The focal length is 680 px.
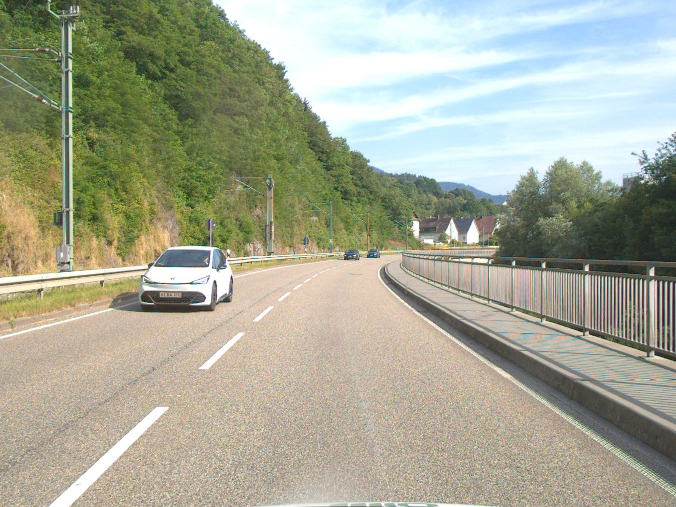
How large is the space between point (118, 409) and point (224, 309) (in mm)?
10726

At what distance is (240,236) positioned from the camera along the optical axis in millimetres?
78907

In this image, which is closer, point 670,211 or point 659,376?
point 659,376

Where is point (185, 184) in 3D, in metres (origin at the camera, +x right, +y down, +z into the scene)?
(-14.94, -6.39, 66.88)

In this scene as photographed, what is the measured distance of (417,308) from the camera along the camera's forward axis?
61.6ft

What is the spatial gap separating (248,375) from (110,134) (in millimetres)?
43424

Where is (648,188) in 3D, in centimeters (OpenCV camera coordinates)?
(2835, -567, 6193)

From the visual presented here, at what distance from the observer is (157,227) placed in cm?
5385

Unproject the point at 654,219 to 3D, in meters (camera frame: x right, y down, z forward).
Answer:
(26.21, -2.67, 56.05)

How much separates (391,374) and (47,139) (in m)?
39.5

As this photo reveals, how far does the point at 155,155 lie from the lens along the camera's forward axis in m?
60.1

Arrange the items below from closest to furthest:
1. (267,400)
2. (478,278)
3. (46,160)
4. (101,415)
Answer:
(101,415) → (267,400) → (478,278) → (46,160)

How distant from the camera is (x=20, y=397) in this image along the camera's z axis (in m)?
6.99

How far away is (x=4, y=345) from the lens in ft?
34.8

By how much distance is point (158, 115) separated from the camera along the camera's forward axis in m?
58.1

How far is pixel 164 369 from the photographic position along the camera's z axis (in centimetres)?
863

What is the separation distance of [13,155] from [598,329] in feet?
112

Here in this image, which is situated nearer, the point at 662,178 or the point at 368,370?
the point at 368,370

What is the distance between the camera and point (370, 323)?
14650mm

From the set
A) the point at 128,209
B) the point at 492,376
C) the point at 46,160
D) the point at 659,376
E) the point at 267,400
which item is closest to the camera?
the point at 267,400

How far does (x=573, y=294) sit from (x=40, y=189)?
33078 mm

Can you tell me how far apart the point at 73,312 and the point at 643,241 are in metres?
53.2

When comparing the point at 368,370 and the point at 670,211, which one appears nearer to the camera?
the point at 368,370
